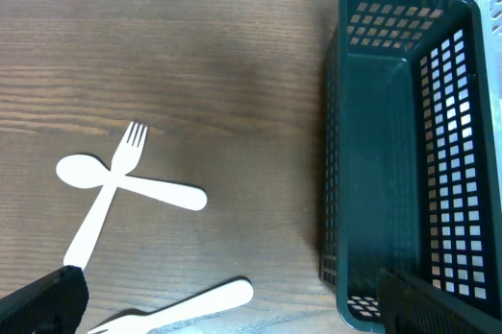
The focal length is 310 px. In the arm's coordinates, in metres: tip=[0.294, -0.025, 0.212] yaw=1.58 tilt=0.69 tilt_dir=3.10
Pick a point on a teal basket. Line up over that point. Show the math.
Teal basket: at (414, 222)
Spot straight below the gripper: (216, 258)
Gap right in the picture ≈ 0.205 m
Gap up in the picture ≈ 0.039 m
Picture right, in the arm's axes = (cos(yaw), sin(yaw)) = (cos(1.58), sin(1.58)) = (-0.009, 1.000)
Picture up, in the arm's axes = (-sin(yaw), cos(yaw)) = (-1.000, -0.009)
Move = gap right · picture right + gap up · picture up = 0.205 · (-0.009, 1.000) + 0.039 · (-1.000, -0.009) = (-0.041, 0.205) m
Target = tip + move = (0.294, -0.025) + (-0.041, 0.205) = (0.253, 0.180) m
Length of the move = √((-0.041)² + 0.205²) = 0.209 m
Lined up already (within 0.02 m)? 0.209 ≥ 0.02, so no
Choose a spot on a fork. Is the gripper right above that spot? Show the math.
Fork: at (127, 154)
Spot straight below the gripper: (216, 258)
Gap right in the picture ≈ -0.096 m
Gap up in the picture ≈ 0.106 m
Picture right, in the arm's axes = (cos(yaw), sin(yaw)) = (cos(1.58), sin(1.58)) = (-0.009, 1.000)
Picture up, in the arm's axes = (-sin(yaw), cos(yaw)) = (-1.000, -0.009)
Move = gap right · picture right + gap up · picture up = -0.096 · (-0.009, 1.000) + 0.106 · (-1.000, -0.009) = (-0.105, -0.097) m
Target = tip + move = (0.294, -0.025) + (-0.105, -0.097) = (0.189, -0.122) m
Length of the move = √((-0.105)² + (-0.097)²) = 0.143 m
Lined up (within 0.02 m)? 0.143 ≥ 0.02, so no
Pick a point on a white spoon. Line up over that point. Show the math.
White spoon: at (83, 172)
Spot straight below the gripper: (216, 258)
Gap right in the picture ≈ -0.140 m
Gap up in the picture ≈ 0.085 m
Picture right, in the arm's axes = (cos(yaw), sin(yaw)) = (cos(1.58), sin(1.58)) = (-0.009, 1.000)
Picture up, in the arm's axes = (-sin(yaw), cos(yaw)) = (-1.000, -0.009)
Move = gap right · picture right + gap up · picture up = -0.140 · (-0.009, 1.000) + 0.085 · (-1.000, -0.009) = (-0.084, -0.141) m
Target = tip + move = (0.294, -0.025) + (-0.084, -0.141) = (0.210, -0.166) m
Length of the move = √((-0.084)² + (-0.141)²) = 0.164 m
Lined up already (within 0.02 m)? 0.164 ≥ 0.02, so no
